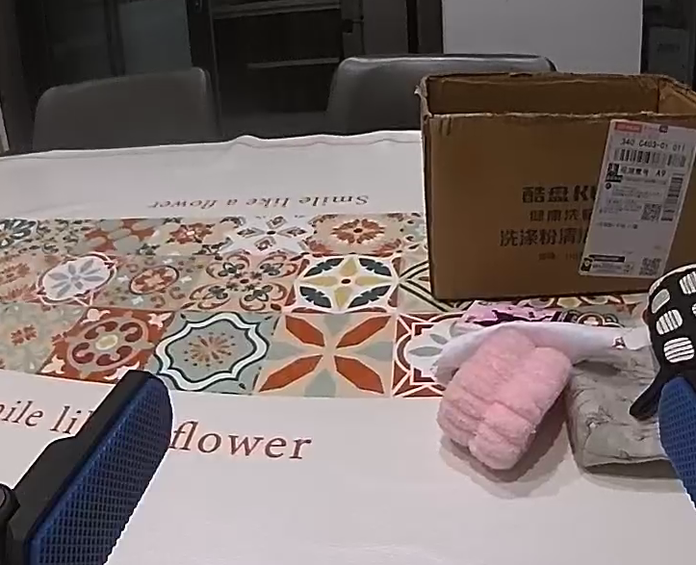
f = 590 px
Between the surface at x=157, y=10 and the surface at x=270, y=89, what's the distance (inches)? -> 73.8 in
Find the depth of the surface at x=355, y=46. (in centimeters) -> 184.5 cm
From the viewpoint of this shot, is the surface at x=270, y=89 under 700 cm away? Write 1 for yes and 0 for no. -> 1
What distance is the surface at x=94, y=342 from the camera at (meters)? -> 0.457 m
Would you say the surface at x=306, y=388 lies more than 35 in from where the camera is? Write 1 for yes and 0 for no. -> 0
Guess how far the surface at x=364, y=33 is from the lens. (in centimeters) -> 178.5 cm
